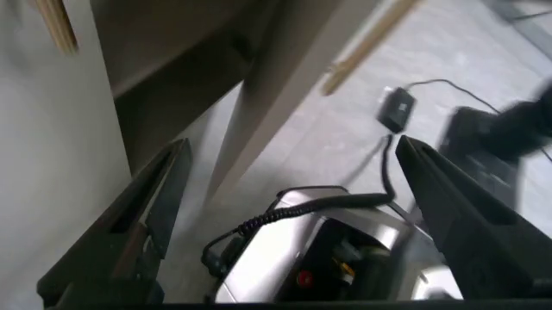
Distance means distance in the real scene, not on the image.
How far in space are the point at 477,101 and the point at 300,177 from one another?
134.8 cm

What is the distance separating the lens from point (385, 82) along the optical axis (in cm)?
121.5

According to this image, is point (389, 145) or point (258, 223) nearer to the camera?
point (258, 223)

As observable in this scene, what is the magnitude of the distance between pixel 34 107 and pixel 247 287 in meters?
0.337

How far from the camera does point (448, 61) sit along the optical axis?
154.9 centimetres

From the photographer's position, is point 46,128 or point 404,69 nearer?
point 46,128

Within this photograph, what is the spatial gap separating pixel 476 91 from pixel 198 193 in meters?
1.679

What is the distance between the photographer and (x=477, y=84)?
1625 mm

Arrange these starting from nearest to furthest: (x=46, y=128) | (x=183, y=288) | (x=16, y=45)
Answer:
(x=16, y=45) < (x=46, y=128) < (x=183, y=288)

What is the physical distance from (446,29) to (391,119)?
965 mm

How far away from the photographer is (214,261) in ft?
1.447

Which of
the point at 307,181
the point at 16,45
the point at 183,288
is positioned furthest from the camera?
the point at 307,181

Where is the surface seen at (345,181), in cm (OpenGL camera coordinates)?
(23.9, -8.3, -95.3)

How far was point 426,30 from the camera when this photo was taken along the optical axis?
60.29 inches

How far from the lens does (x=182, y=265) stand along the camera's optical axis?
0.637 meters

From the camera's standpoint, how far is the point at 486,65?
1.739 m

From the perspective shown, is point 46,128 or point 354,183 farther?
point 354,183

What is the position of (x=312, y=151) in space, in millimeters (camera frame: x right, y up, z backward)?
(122, 16, -910)

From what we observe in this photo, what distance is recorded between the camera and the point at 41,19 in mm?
165

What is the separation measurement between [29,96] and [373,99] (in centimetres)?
112.5

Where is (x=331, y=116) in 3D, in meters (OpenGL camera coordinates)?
(0.203, 0.145, -1.009)

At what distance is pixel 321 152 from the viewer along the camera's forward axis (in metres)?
0.927

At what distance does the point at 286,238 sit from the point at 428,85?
49.92 inches
